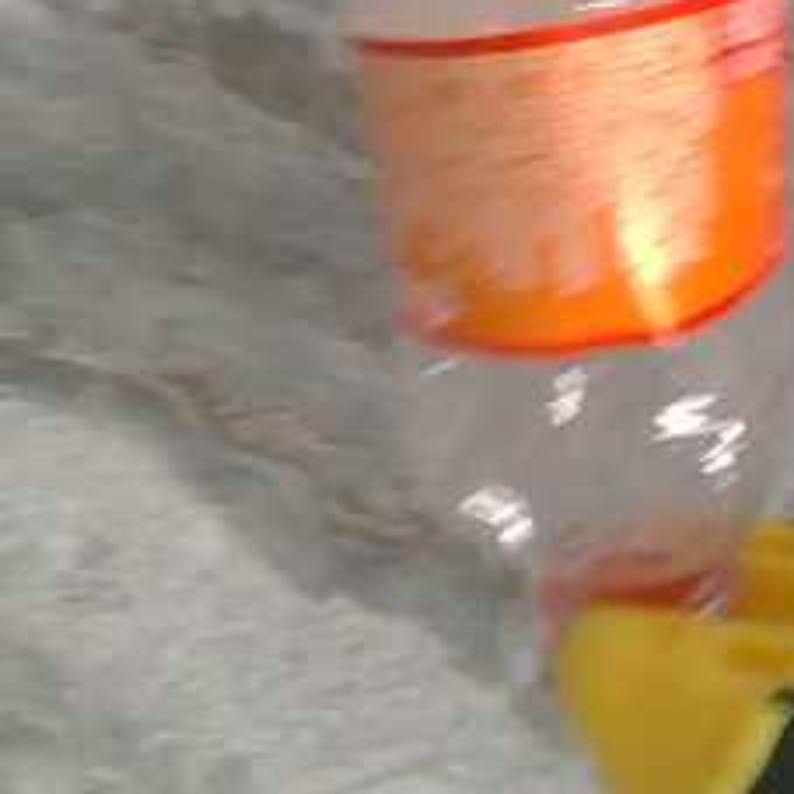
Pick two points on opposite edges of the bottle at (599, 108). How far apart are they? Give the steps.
Real size ≈ 5.3 cm
Edge pixels: (371, 145), (782, 79)
Size in pixels = sqrt((782 - 371)^2 + (145 - 79)^2) = 416 px
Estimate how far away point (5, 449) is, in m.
0.290
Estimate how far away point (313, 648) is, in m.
0.336
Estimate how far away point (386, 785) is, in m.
0.344
